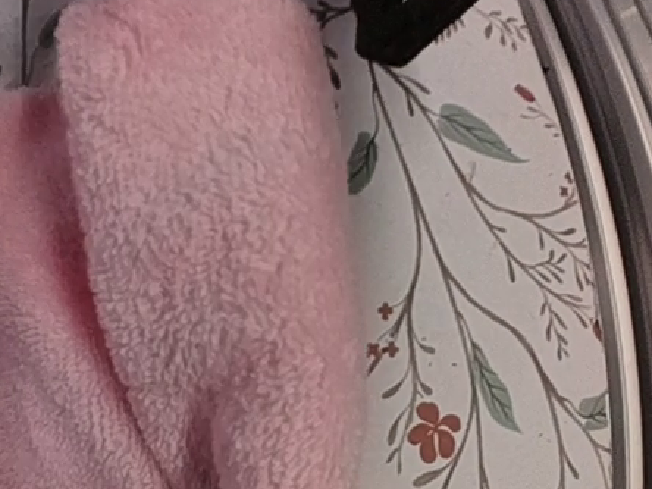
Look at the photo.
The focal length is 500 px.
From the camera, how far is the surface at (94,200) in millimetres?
That's 80 mm.

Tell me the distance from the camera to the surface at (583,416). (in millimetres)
That's 138 mm.

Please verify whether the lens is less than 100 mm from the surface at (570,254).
Nope.

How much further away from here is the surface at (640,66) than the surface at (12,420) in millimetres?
108 mm, approximately.

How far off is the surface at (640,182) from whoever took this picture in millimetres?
About 175 mm from the camera.

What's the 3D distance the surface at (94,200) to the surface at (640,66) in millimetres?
Close to 232 mm.

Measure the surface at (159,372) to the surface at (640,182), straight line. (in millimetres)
Close to 189 mm.

